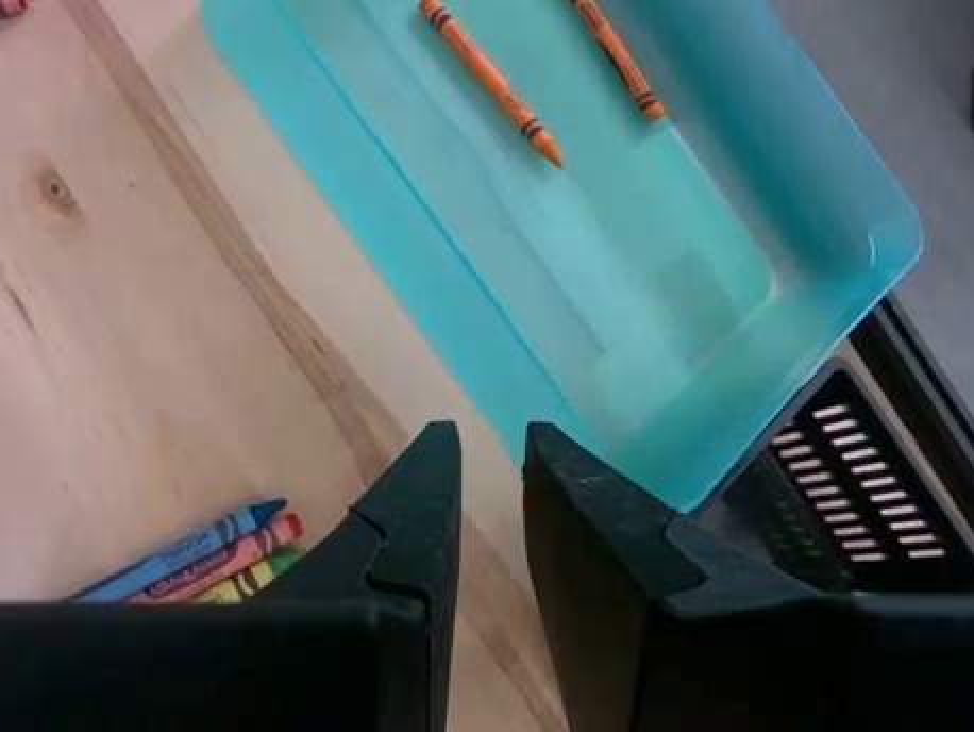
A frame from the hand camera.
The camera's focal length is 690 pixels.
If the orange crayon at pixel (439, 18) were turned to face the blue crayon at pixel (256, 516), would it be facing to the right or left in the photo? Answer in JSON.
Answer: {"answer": "left"}
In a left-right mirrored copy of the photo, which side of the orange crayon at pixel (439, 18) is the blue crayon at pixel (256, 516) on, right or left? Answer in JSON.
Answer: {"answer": "right"}
